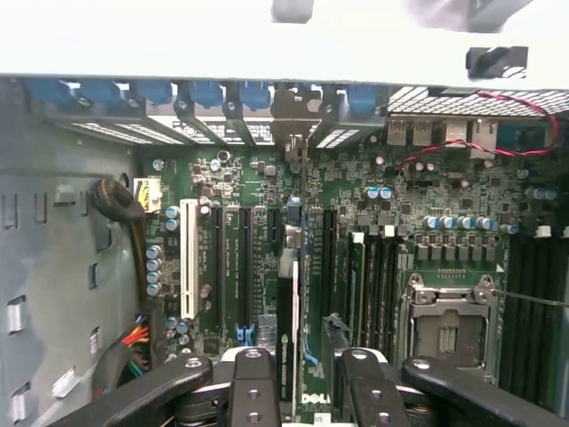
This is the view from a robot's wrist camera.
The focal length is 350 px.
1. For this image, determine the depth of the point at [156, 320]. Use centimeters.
24.8
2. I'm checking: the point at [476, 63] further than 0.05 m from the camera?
yes
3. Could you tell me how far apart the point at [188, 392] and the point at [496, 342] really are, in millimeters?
269
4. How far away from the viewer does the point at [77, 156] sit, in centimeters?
18.3
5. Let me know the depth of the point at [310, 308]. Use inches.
10.4
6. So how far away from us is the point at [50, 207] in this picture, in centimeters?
16.2
